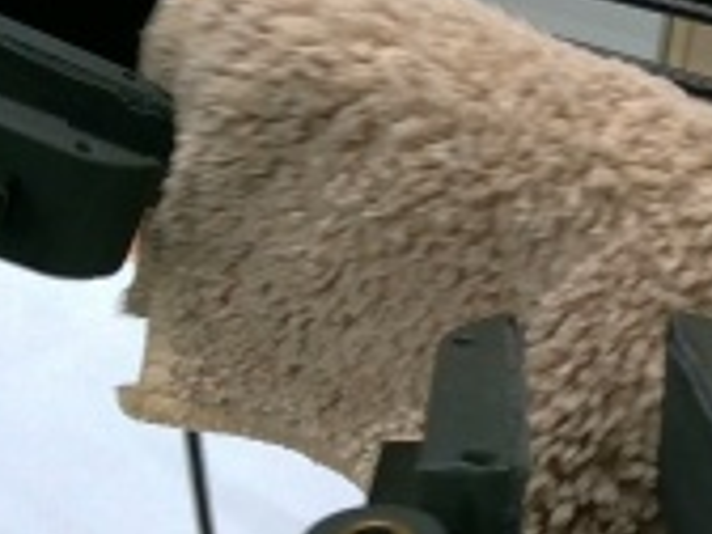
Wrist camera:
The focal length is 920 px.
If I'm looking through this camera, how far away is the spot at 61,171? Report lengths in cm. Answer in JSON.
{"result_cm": 15.7}

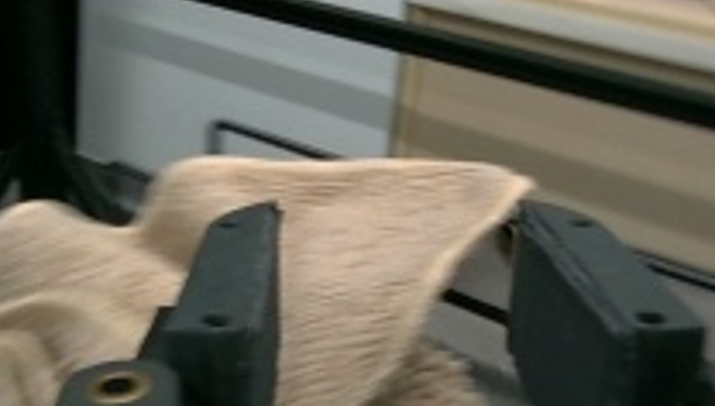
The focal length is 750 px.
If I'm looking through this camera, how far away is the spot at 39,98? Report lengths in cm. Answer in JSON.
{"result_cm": 151.8}

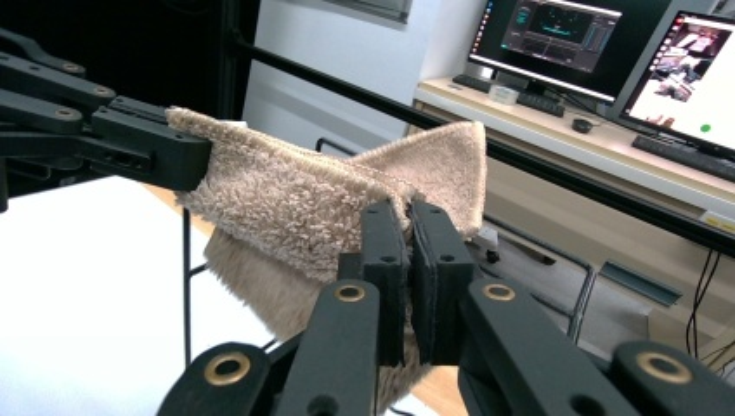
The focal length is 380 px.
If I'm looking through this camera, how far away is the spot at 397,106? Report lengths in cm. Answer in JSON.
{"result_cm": 108.6}

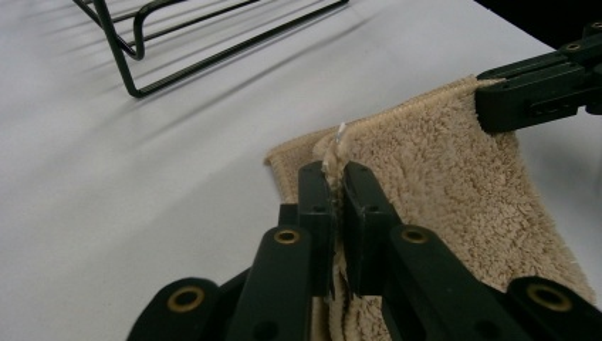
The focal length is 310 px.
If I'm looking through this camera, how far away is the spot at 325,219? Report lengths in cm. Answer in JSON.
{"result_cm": 7.1}

